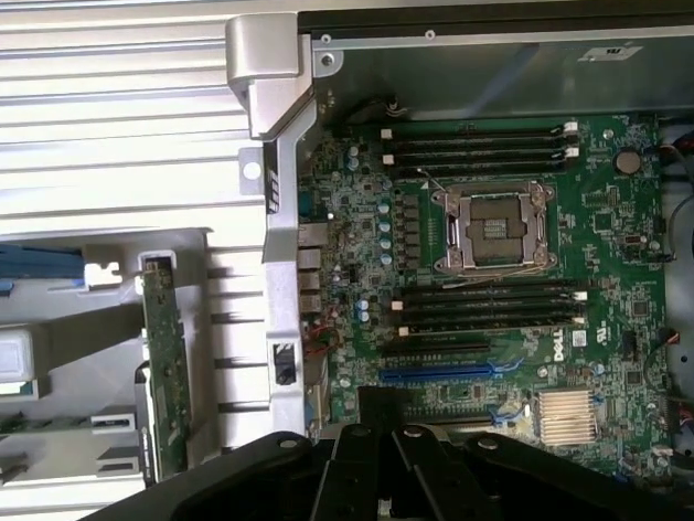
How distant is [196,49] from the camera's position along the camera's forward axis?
0.38 m

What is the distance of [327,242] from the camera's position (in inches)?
12.88

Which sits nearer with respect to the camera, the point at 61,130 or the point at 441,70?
the point at 441,70

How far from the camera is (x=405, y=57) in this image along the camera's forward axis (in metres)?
0.23

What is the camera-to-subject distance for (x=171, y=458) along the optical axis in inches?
12.40

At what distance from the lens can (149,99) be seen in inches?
14.86

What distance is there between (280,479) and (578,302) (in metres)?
0.33

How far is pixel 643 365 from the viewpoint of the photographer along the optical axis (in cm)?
34.7

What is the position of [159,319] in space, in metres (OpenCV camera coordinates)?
(-0.135, 0.043, 0.312)

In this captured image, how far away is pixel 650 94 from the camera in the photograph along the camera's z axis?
319mm

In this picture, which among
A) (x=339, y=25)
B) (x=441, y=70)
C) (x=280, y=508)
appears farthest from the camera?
(x=441, y=70)

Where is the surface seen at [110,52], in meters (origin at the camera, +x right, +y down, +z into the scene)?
(-0.205, -0.180, 0.376)

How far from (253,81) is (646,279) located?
347 millimetres

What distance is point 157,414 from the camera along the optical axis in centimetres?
29.8

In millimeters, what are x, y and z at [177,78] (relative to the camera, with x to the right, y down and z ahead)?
(-147, -157, 377)

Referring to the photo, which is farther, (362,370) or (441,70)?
(362,370)

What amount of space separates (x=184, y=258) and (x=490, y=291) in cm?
25.2

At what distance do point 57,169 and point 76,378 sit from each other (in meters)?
0.18

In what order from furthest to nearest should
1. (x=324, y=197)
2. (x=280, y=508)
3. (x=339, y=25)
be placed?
(x=324, y=197) > (x=339, y=25) > (x=280, y=508)

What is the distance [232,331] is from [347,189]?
158 millimetres

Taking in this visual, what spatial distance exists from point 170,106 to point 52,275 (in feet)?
0.56

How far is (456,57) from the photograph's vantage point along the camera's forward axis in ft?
0.76

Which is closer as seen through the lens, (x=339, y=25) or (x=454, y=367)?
(x=339, y=25)
